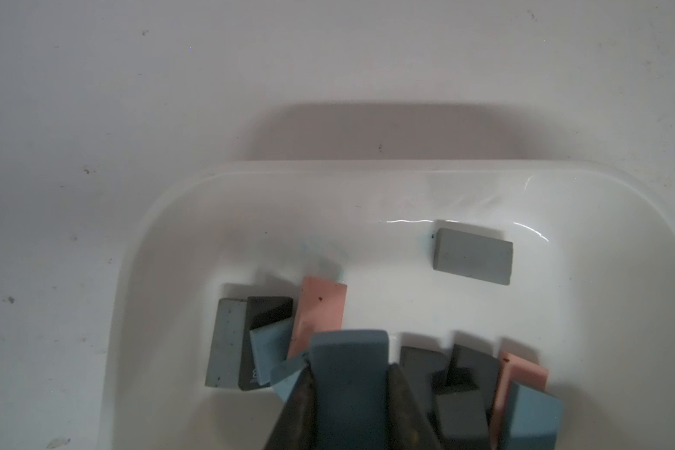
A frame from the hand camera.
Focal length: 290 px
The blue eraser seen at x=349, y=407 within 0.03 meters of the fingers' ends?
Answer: yep
